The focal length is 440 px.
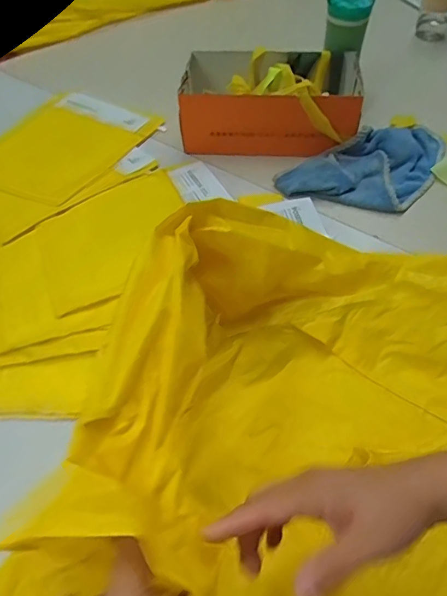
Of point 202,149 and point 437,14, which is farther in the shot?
point 437,14

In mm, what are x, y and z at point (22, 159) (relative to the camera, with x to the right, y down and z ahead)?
(-367, -253, 796)

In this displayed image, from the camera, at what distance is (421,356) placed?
1.711ft

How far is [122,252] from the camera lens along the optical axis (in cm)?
63.6

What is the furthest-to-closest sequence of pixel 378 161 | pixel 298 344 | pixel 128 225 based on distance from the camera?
pixel 378 161
pixel 128 225
pixel 298 344

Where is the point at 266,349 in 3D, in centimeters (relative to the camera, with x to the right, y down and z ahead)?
(5.2, 6.2, 52.8)

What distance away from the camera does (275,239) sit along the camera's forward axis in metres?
0.501

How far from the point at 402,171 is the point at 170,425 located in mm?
621

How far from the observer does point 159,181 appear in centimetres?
73.6

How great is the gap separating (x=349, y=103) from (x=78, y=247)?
0.479m

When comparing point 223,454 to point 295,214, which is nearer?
point 223,454

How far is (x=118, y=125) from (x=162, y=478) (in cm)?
72.6

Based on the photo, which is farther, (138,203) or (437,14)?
(437,14)

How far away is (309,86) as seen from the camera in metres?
0.689

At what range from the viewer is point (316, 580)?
0.824 feet

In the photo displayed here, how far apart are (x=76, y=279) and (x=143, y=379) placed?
1.120 feet

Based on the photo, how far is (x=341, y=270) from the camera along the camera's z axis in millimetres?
545

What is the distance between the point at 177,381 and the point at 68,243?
0.406m

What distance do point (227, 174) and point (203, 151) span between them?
0.229 feet

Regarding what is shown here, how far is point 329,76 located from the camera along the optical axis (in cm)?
77.8

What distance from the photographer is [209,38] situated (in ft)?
3.673

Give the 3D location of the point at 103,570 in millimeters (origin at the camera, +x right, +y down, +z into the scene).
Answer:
(-72, 163, 262)

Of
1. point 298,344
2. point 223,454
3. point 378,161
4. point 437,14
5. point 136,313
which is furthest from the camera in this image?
point 437,14
